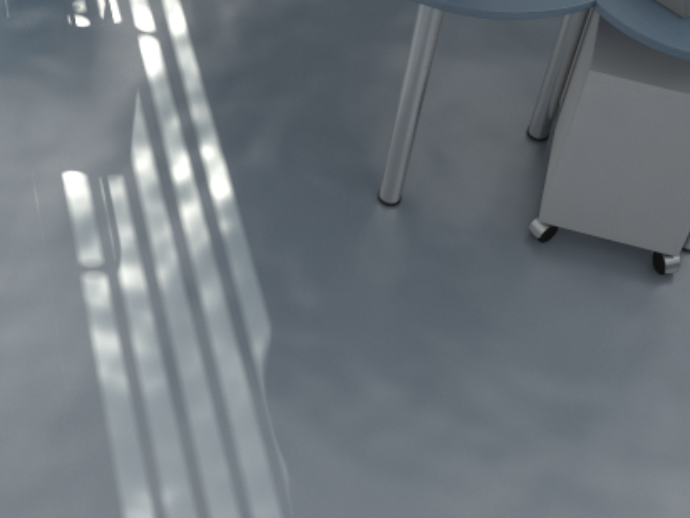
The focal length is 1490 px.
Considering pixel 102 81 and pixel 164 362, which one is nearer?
pixel 164 362

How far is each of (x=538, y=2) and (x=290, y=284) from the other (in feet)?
3.01

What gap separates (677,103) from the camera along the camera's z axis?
3323 millimetres

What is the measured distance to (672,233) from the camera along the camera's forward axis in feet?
12.0

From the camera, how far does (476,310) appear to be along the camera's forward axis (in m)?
3.62

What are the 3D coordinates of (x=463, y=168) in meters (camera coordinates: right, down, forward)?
(0.31, -0.24, 3.90)

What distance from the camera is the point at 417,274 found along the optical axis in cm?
367

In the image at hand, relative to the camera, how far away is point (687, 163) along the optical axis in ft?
11.3

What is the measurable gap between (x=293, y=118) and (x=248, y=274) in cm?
54

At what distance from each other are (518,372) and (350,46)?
1.12m

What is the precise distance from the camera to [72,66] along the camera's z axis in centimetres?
396

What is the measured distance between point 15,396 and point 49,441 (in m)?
0.14

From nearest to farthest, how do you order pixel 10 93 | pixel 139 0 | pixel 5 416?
pixel 5 416
pixel 10 93
pixel 139 0

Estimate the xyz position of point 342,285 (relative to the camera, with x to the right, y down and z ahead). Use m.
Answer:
(-0.01, 0.06, 3.62)

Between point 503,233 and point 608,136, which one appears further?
point 503,233

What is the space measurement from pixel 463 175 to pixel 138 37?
98 cm

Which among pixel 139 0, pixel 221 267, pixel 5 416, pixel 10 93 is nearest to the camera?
pixel 5 416

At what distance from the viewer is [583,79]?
3414 millimetres

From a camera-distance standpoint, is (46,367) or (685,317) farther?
(685,317)

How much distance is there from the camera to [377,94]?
403cm

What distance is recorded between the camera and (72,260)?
357 cm

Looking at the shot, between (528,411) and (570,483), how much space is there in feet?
0.64

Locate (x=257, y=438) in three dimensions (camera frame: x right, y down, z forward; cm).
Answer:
(-20, 40, 333)
